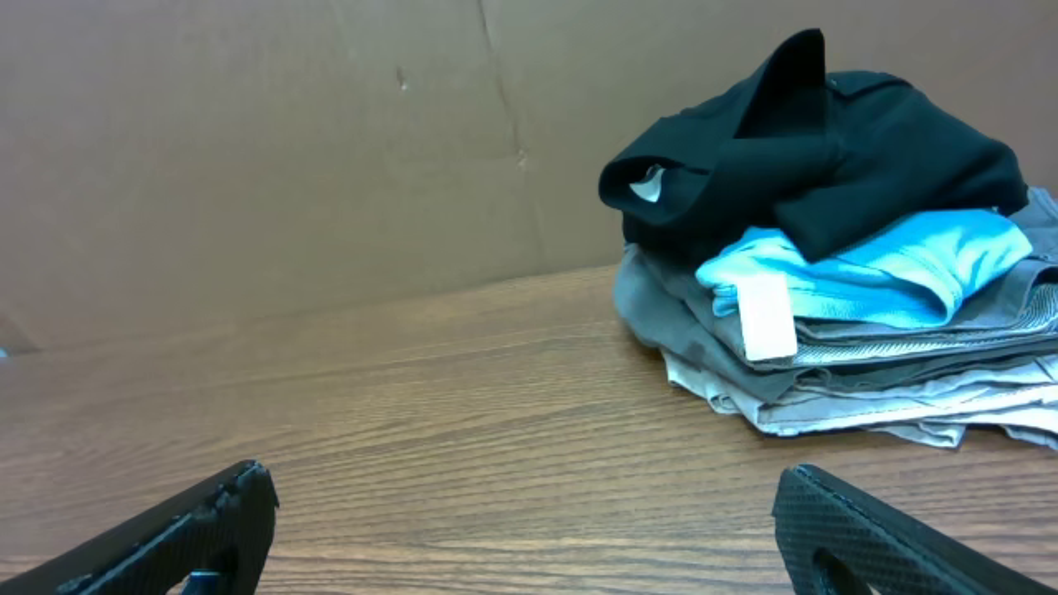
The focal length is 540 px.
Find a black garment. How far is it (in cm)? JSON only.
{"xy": [814, 156], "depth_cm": 31.4}
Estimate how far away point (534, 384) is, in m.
0.452
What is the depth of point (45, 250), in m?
0.722
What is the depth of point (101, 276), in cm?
73.4
